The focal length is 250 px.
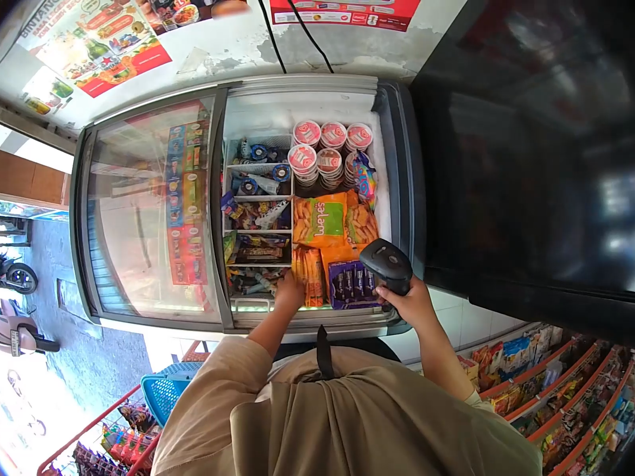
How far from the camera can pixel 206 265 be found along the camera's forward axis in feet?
1.693

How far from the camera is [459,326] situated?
137.3 cm

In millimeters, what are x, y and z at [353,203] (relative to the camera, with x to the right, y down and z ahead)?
(105, -102, 710)

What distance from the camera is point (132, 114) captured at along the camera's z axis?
572 millimetres

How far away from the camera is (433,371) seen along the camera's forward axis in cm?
34.2

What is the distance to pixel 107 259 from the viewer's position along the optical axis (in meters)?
2.296

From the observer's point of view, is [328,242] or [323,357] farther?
[328,242]

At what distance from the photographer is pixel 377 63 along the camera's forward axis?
0.509 metres

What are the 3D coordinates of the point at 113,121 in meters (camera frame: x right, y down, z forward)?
(-0.748, -0.440, 0.582)

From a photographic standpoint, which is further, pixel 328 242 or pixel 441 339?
pixel 328 242

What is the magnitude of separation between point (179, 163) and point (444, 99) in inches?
28.00

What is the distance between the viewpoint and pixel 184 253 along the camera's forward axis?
512mm

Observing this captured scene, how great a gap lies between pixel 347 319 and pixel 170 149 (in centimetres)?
61.2

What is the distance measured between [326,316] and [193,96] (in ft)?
2.280

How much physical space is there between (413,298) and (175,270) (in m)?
0.518

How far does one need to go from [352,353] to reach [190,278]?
0.399 metres

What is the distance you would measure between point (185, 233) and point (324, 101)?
0.483 metres

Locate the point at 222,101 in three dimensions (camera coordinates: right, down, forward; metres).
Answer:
(-0.227, -0.331, 0.490)

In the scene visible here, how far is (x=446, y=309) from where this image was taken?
4.598ft

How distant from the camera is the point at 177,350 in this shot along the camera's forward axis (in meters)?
1.234
